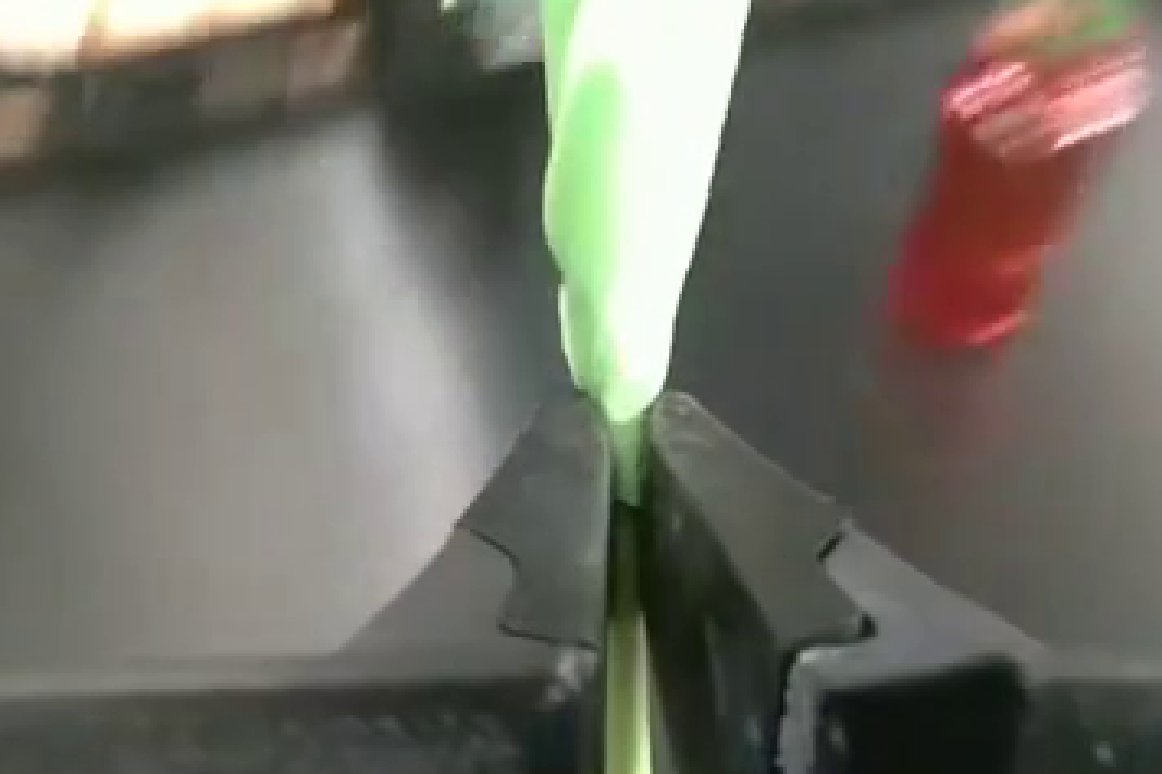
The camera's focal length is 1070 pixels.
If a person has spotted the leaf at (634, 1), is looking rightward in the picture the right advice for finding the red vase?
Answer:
yes
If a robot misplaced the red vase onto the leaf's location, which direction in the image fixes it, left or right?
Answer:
right
